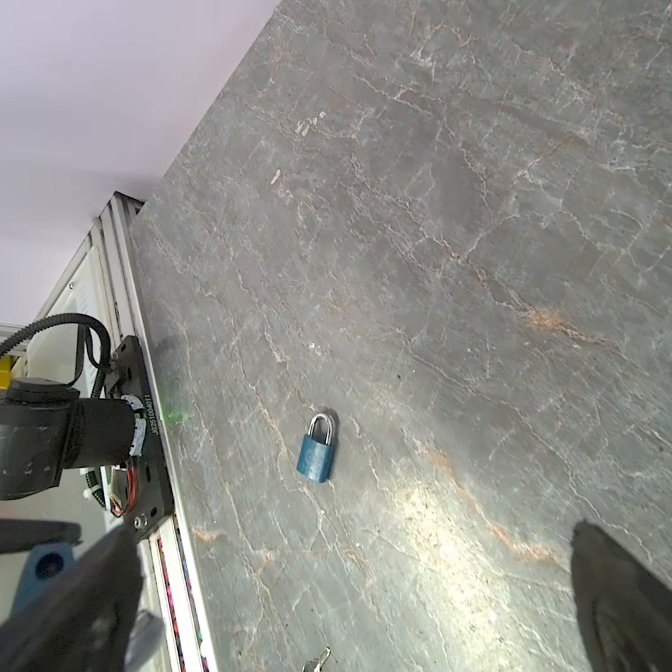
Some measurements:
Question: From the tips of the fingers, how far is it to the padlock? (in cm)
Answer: 22.7

